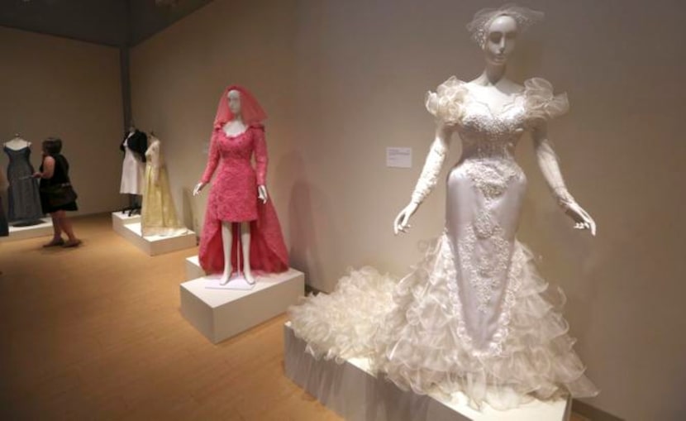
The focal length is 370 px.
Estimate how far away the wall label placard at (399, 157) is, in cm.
246.9
